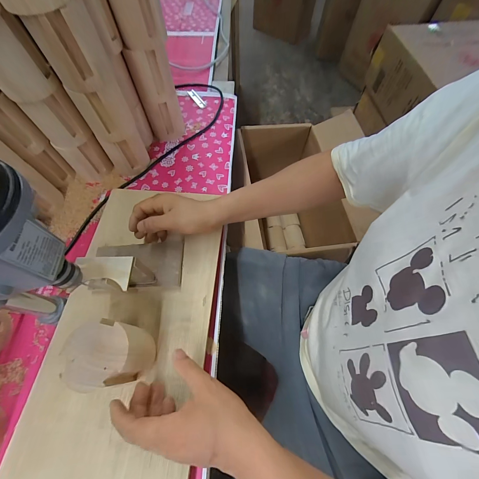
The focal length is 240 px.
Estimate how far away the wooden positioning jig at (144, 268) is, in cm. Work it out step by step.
Edge pixels: (95, 255), (182, 259)
Real size ≈ 13.9 cm
Size in the image = √((182 − 95)² + (259 − 255)²) = 87 px
Distance = focal length × real size ÷ size in the image = 240 × 13.9 ÷ 87 = 38.3 cm
